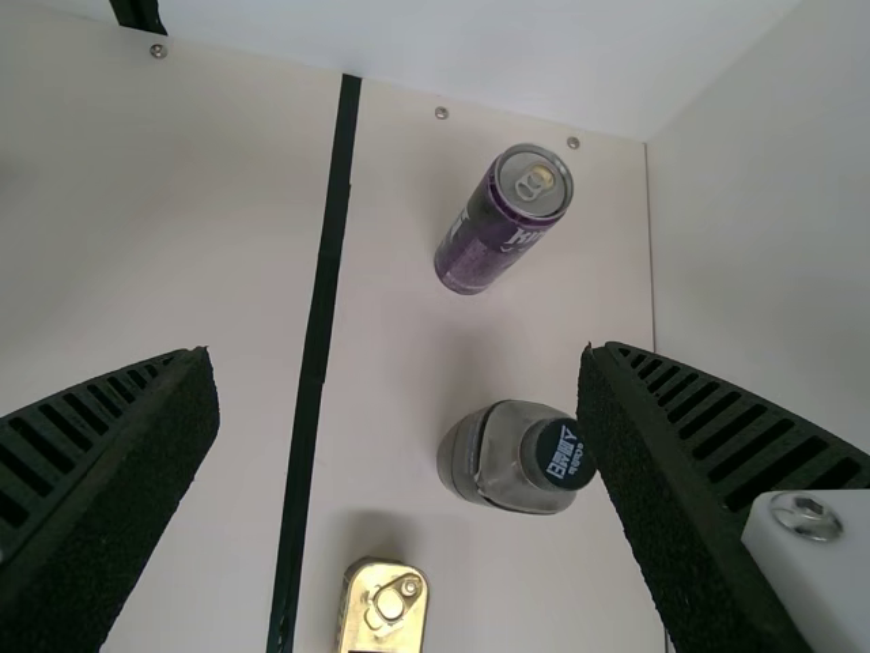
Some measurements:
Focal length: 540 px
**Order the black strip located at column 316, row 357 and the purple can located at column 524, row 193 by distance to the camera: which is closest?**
The purple can.

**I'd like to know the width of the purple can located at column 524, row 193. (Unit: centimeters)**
Around 5.3 cm.

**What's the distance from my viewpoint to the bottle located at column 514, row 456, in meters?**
Around 0.305 m.

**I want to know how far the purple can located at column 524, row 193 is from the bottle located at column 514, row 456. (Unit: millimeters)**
Around 161 mm.

